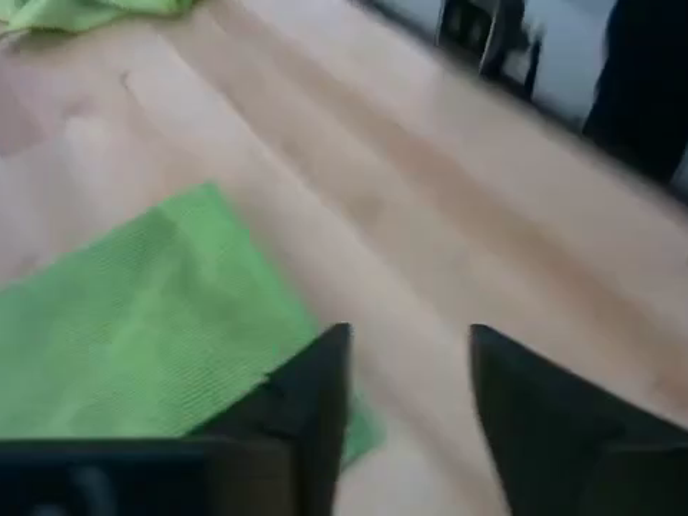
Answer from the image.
Input: Please give distance of pixel [91, 389] from pixel [5, 182]. Report lengths in mm. Tell me briefly.
Output: That's roughly 153 millimetres.
Input: Estimate depth: pixel [506, 324]. Report lengths in mm. Tell me briefly.
Output: Its depth is about 208 millimetres.
Input: Depth of pixel [318, 70] from the viewer (mm)? Tell me briefly.
Output: The camera is 322 millimetres from pixel [318, 70].
Input: I want to know how far pixel [231, 174] is from the camera. Report lengths in mm. Tell me briefly.
Output: 271 millimetres or so.
Input: Pick the nearer of pixel [5, 182] and pixel [612, 303]. Tell me briefly.
Output: Pixel [612, 303] is in front.
Input: Determine whether pixel [91, 389] is positioned at a distance of less than 500 millimetres from the camera. True or false?
Output: true
